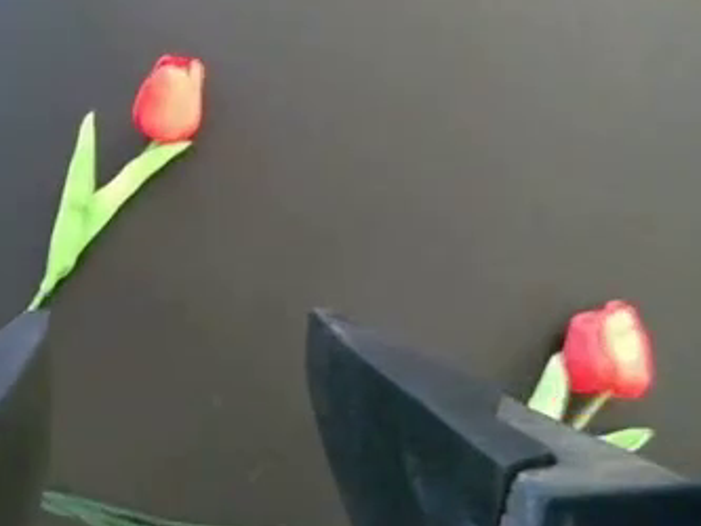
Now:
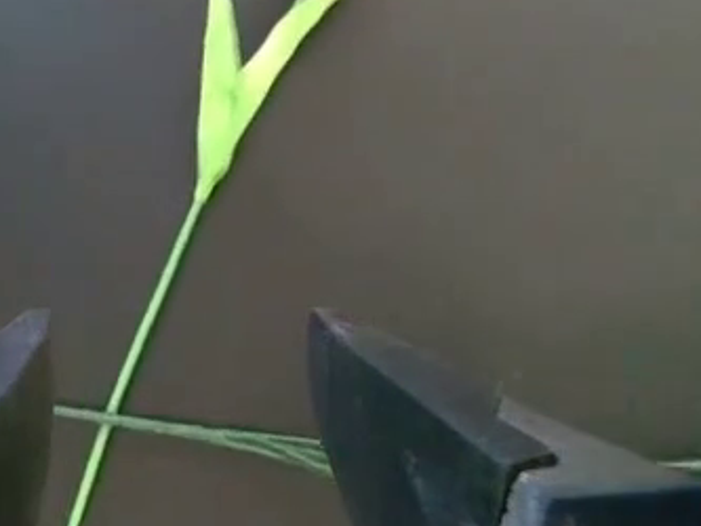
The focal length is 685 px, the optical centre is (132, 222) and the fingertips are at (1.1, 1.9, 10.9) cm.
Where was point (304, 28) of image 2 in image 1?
[151, 169]
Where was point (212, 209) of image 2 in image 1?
[55, 299]
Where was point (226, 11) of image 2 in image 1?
[90, 147]
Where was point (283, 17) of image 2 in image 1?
[135, 159]
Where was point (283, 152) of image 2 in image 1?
[123, 261]
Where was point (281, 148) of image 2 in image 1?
[121, 258]
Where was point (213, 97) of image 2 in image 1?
[69, 210]
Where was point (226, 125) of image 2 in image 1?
[76, 233]
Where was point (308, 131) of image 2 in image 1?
[140, 250]
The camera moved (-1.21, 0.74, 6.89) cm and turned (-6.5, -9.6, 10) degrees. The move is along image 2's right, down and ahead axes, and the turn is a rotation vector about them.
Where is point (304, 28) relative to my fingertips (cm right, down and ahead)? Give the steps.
Same point in image 1: (151, 169)
Lens distortion: small
Corrected for the turn = (151, 169) rotated by (6.5, 9.6, -10) degrees = (251, 75)
Parallax in x = 251 - 304 = -53 px
Pixels from centre = 251 - 132 = 119 px
Depth = (focal length * move right - pixels from centre * move ahead) / parallax = (685 * (-1.21) - 119 * 6.89) / (-53) = (-828.85 - 819.91) / (-53) = -1648.76 / (-53) = 31.1 cm
Right of the camera = (x - centre x) * depth / focal length = (304 - 132) * 31.1 / 685 = 7.8 cm
Down from the camera = (y - centre y) * depth / focal length = (28 - 222) * 31.1 / 685 = -8.8 cm
Offset = (right, down, depth) - fingertips = (7.8, -8.8, 31.1) - (1.1, 1.9, 10.9) = (6.7, -10.7, 20.2) cm
Between the fingers? no
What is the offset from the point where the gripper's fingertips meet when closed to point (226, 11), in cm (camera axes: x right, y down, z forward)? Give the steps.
Same point in image 1: (90, 147)
Lens distortion: small
Corrected for the turn = (90, 147) rotated by (6.5, 9.6, -10) degrees = (185, 66)
Parallax in y = 66 - 11 = 55 px
Pixels from centre = 66 - 222 = -156 px
Depth = (focal length * move down - pixels from centre * move ahead) / parallax = (685 * 0.74 - (-156) * 6.89) / 55 = (506.9 - (-1074.84)) / 55 = 1581.74 / 55 = 28.8 cm
Right of the camera = (x - centre x) * depth / focal length = (226 - 132) * 28.8 / 685 = 4.0 cm
Down from the camera = (y - centre y) * depth / focal length = (11 - 222) * 28.8 / 685 = -8.9 cm
Offset = (right, down, depth) - fingertips = (4.0, -8.9, 28.8) - (1.1, 1.9, 10.9) = (2.9, -10.8, 17.9) cm
Between the fingers? no
